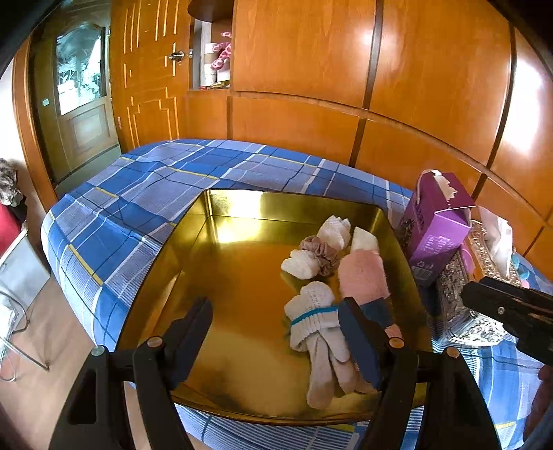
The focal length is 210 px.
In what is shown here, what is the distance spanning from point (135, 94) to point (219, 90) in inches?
42.97

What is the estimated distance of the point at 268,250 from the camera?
288mm

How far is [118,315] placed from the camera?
7.75 inches

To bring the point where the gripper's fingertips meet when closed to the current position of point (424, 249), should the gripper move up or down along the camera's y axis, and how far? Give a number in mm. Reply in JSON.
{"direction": "up", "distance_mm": 25}

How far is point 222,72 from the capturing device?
639 millimetres

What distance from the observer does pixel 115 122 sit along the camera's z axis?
121.8cm

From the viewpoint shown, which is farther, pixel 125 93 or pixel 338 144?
pixel 125 93

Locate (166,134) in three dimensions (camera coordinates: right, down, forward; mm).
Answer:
(-720, -707, 1146)

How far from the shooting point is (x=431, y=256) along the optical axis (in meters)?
0.212

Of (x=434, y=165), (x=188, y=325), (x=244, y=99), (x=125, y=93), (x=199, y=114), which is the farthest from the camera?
(x=125, y=93)

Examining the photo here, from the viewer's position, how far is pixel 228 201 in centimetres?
31.9

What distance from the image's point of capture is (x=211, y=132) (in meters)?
0.632

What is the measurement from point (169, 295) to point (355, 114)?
54.3 centimetres

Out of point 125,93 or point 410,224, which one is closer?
point 410,224

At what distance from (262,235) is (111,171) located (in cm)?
53.4

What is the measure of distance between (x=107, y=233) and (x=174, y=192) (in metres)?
0.157

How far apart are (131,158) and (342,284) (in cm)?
69.0

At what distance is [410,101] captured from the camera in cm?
34.6

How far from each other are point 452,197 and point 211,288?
305 millimetres

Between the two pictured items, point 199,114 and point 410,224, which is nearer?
point 410,224

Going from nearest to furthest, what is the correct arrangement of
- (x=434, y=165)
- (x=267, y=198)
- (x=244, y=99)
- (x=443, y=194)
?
(x=443, y=194) → (x=267, y=198) → (x=434, y=165) → (x=244, y=99)

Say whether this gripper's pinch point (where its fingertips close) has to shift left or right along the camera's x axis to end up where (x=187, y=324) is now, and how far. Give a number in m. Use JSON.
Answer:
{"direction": "left", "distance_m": 0.038}

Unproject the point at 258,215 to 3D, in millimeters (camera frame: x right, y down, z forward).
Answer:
(-27, -40, 330)

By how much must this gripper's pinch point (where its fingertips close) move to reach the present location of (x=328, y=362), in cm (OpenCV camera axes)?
(4.5, 6.7, 2.4)

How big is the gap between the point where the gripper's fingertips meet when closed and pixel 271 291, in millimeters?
115

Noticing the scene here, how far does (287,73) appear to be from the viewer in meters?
0.422

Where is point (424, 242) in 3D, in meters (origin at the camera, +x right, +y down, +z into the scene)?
(0.176, 0.002, 0.206)
